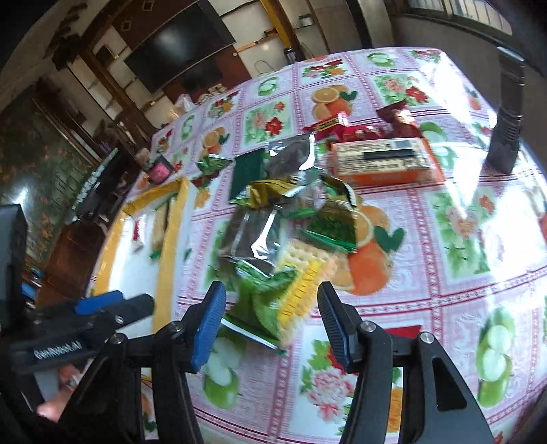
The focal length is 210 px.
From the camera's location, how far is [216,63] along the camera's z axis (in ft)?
5.52

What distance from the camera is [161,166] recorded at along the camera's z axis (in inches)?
15.63

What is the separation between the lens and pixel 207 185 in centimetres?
32.2

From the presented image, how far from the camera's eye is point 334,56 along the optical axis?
0.33 metres

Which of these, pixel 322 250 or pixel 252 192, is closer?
pixel 322 250

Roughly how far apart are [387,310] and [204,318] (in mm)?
131

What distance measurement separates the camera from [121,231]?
335mm

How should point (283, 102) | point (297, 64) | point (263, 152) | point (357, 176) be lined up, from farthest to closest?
1. point (297, 64)
2. point (283, 102)
3. point (263, 152)
4. point (357, 176)

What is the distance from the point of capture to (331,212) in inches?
6.79

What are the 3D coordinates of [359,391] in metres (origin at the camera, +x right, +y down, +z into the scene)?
(0.026, 0.047, 0.044)

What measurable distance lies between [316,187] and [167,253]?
0.594 feet

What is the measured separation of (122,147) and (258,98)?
170.0 cm

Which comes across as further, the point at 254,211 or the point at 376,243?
the point at 254,211

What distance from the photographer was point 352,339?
0.07 metres

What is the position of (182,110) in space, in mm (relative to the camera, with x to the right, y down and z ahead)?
(-992, -1339, 1915)

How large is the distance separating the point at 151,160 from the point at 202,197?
195 mm

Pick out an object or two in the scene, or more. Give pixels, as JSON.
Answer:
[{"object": "fruit-print tablecloth", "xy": [462, 239]}]

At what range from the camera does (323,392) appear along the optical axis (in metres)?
0.12
